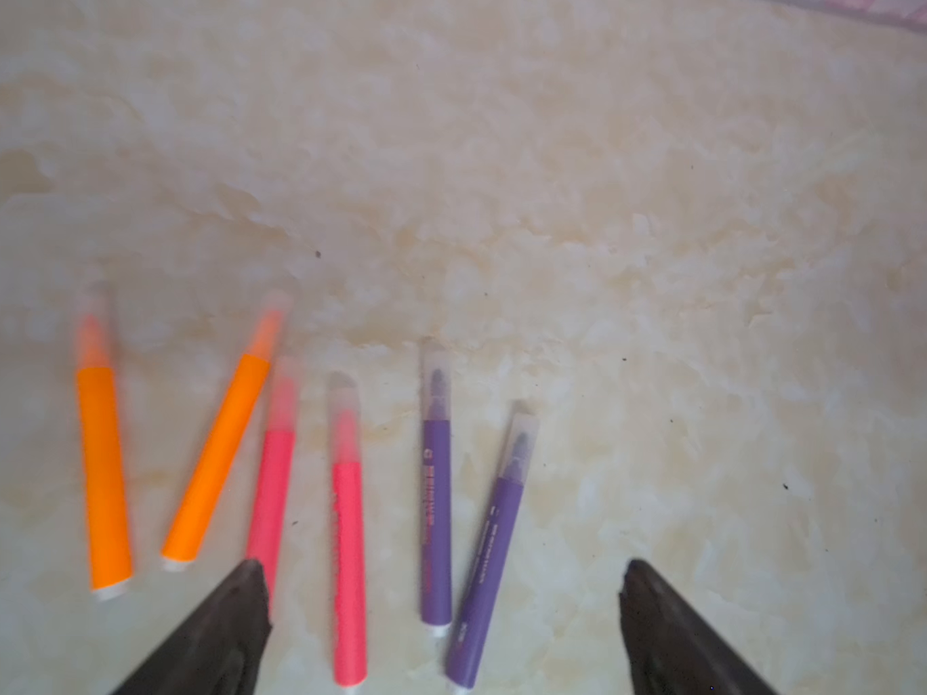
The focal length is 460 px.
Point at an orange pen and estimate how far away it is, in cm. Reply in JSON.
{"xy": [97, 393], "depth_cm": 21.6}
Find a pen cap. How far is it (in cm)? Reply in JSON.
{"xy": [521, 438], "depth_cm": 26.7}
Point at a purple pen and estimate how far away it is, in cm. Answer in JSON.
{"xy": [436, 362], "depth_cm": 26.7}
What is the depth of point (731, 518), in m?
0.283
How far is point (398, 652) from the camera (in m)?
0.229
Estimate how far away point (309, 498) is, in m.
0.236
